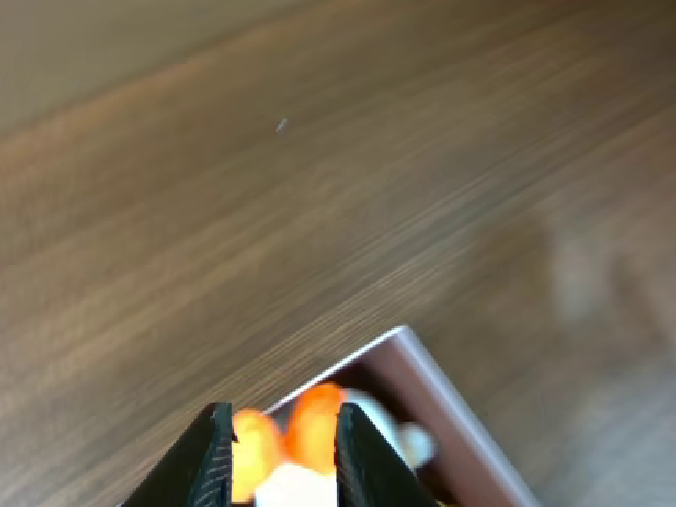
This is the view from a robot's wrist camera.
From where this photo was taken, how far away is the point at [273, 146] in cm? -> Roughly 37.1 cm
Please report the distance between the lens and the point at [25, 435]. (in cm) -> Roughly 27.0 cm
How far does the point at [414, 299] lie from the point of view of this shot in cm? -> Roughly 34.4 cm
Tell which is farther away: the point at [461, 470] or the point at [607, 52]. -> The point at [607, 52]
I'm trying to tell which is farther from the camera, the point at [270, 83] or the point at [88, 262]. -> The point at [270, 83]
